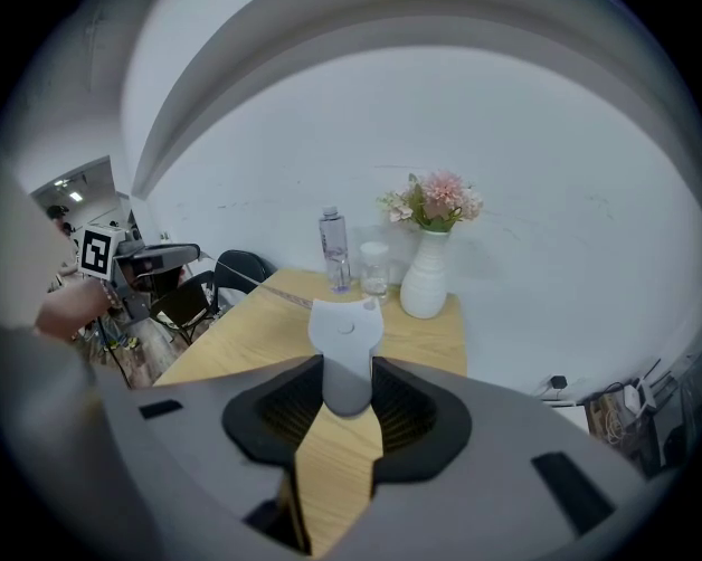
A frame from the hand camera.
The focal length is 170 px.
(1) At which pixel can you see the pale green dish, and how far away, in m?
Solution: No pale green dish in view, so I can't say.
(2) How far does pixel (340, 420) lie from the point of view of this shot? Roughly is fine.
Solution: 0.22 m, roughly.
(3) Locate a white tape measure and estimate the distance from the camera (m).
Solution: (347, 331), 0.12 m
(4) Which lies at a shorter distance from the camera: pixel (340, 400) or pixel (295, 214)?
Solution: Pixel (340, 400) is closer to the camera.
